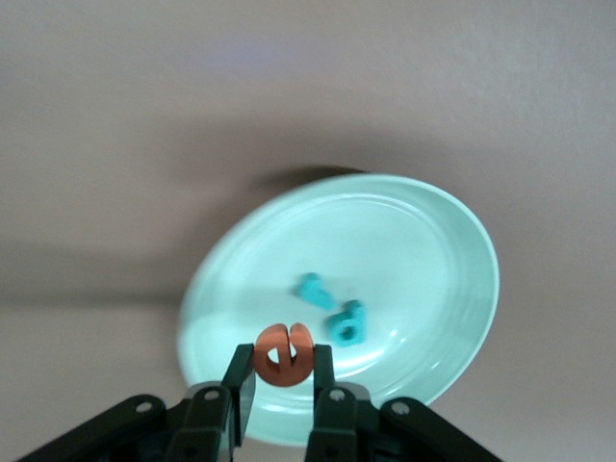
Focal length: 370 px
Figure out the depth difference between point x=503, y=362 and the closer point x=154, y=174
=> 11.9 centimeters
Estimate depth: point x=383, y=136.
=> 21.0 centimeters
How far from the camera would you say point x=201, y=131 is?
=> 18.9 centimeters
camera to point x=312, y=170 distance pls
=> 20.9 centimeters
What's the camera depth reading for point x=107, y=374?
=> 23.4 centimeters
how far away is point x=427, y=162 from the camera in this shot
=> 22.2 centimeters
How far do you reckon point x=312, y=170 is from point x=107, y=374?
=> 18.2 centimeters
